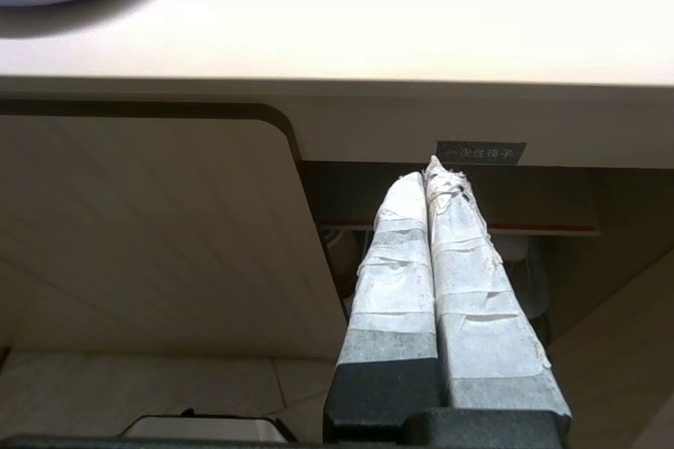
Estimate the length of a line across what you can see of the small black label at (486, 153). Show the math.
Physical size ≈ 7.0 cm
Opposite edges: (435, 153), (522, 154)
Size in pixels = √((522 - 435)² + (154 - 153)²) = 87 px
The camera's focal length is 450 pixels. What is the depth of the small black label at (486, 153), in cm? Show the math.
Depth = focal length · physical size / size in pixels = 450 · 7.0 / 87 = 36.2 cm
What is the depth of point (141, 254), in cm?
54.2
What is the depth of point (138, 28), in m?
0.299
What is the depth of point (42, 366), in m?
1.104
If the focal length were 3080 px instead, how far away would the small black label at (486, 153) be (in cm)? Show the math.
Depth = focal length · physical size / size in pixels = 3080 · 7.0 / 87 = 247.8 cm
